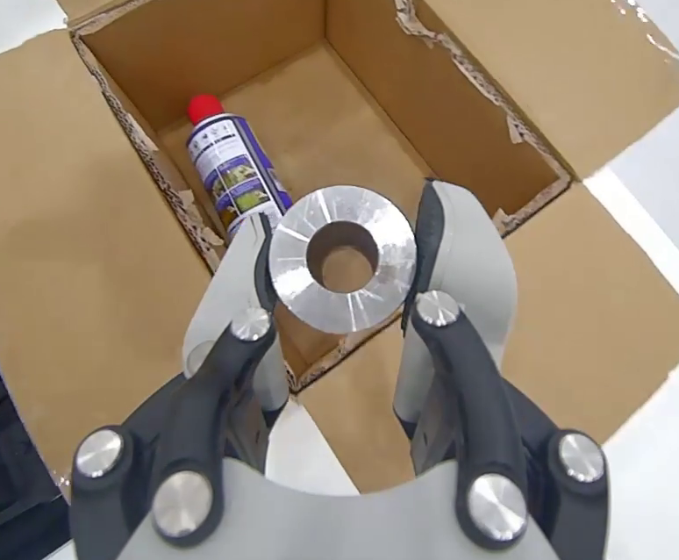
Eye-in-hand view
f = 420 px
Input: What margin of depth does the spot at pixel (59, 161) have over the spot at pixel (568, 478)?
A. 34 cm
B. 19 cm
Output: B
Input: What is the direct line distance between the spray can located at (232, 175) and the spot at pixel (200, 348)?
A. 29 cm
B. 46 cm
C. 11 cm
D. 18 cm
Output: A
Input: Of the spot at pixel (358, 360) and the spray can located at (232, 175), which lies nearer to the camera?
A. the spot at pixel (358, 360)
B. the spray can located at (232, 175)
Output: A
Input: Would the spot at pixel (10, 85) be farther from the viewpoint than the spot at pixel (184, 441)?
A. Yes
B. No
Output: A
Input: Find the distance between the spot at pixel (32, 216) and the camera.
A. 25 cm
B. 49 cm
Output: A
Input: Along the viewing direction, how far away is the spot at pixel (200, 348)?
A. 7 cm
B. 14 cm
C. 9 cm
D. 5 cm
Output: C
Input: From the spot at pixel (358, 360), how far is the spot at pixel (10, 85)?
A. 29 cm
B. 46 cm
Output: A
